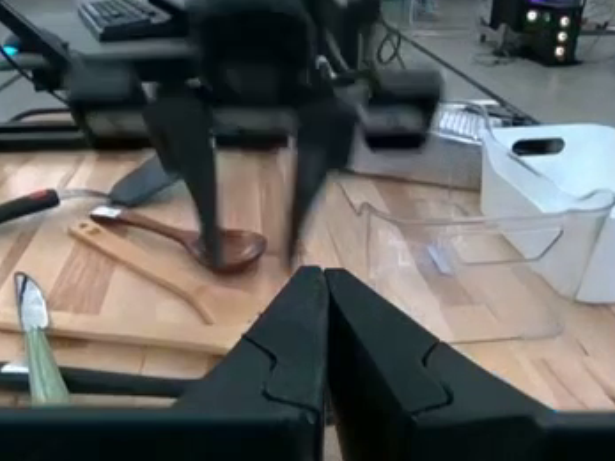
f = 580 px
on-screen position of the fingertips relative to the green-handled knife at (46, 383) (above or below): above
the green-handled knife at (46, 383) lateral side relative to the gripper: left
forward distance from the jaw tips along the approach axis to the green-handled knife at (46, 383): 176mm
